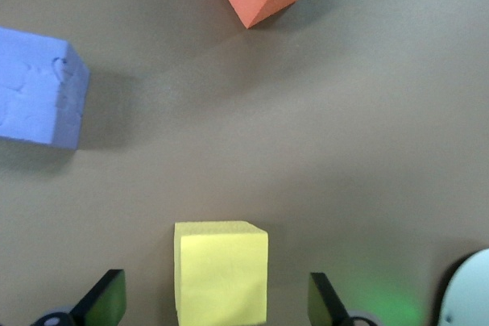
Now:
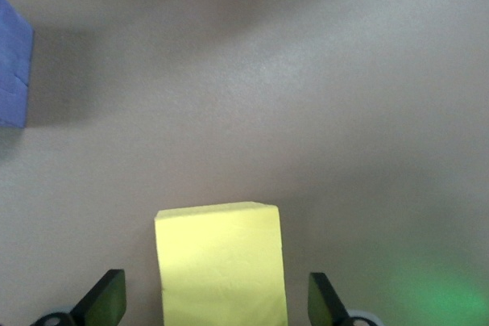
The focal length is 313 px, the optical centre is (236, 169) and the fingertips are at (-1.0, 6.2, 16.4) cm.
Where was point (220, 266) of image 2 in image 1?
[223, 272]
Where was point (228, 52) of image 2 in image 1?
[240, 101]
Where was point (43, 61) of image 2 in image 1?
[95, 98]
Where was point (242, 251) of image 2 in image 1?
[239, 262]
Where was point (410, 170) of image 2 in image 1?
[370, 206]
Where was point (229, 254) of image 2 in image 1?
[230, 264]
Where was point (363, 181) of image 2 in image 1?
[333, 212]
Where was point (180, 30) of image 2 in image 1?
[204, 81]
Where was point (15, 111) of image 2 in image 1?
[73, 138]
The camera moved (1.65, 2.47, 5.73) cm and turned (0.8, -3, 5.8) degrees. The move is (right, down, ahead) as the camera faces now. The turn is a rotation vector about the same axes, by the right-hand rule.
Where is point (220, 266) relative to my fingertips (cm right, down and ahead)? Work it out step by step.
Same point in image 1: (223, 272)
Lens distortion: small
With the camera's turn undone = (223, 272) rotated by (-0.8, 3, -5.8) degrees = (250, 277)
Disparity in x = 250 - 220 = 30 px
Pixels from centre = 250 - 236 = 14 px
Depth = (focal length × move right - pixels from centre × move ahead) / disparity = (313 × 1.65 - 14 × 5.73) / 30 = (516.45 - 80.22) / 30 = 436.23 / 30 = 14.5 cm
Right of the camera = (x - centre x) × depth / focal length = (220 - 236) × 14.5 / 313 = -0.7 cm
Down from the camera = (y - centre y) × depth / focal length = (266 - 169) × 14.5 / 313 = 4.5 cm
From the fingertips = (right, down, depth) - fingertips = (-0.7, 4.5, 14.5) - (-1.0, 6.2, 16.4) = (0.3, -1.7, -1.9) cm
Between the fingers? no
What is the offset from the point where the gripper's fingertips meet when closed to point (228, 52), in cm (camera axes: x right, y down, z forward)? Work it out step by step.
Same point in image 1: (240, 101)
Lens distortion: small
With the camera's turn undone = (240, 101) rotated by (-0.8, 3, -5.8) degrees = (250, 105)
Disparity in y = 105 - 52 = 53 px
Pixels from centre = 105 - 169 = -64 px
Depth = (focal length × move down - pixels from centre × move ahead) / disparity = (313 × 2.47 - (-64) × 5.73) / 53 = (773.11 - (-366.72)) / 53 = 1139.83 / 53 = 21.5 cm
Right of the camera = (x - centre x) × depth / focal length = (228 - 236) × 21.5 / 313 = -0.5 cm
Down from the camera = (y - centre y) × depth / focal length = (52 - 169) × 21.5 / 313 = -8.0 cm
From the fingertips = (right, down, depth) - fingertips = (-0.5, -8.0, 21.5) - (-1.0, 6.2, 16.4) = (0.5, -14.2, 5.1) cm
Between the fingers? no
